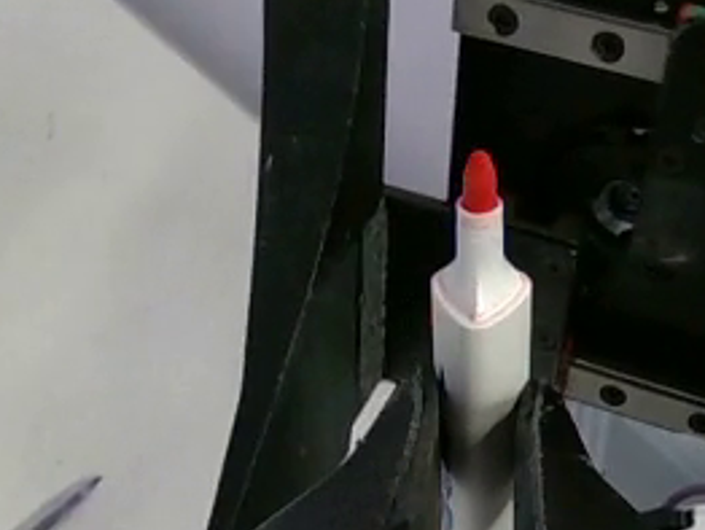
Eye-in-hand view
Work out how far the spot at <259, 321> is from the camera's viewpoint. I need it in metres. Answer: 0.188
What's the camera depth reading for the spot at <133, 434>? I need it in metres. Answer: 0.537
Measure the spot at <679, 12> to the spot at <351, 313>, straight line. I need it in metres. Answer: 0.082
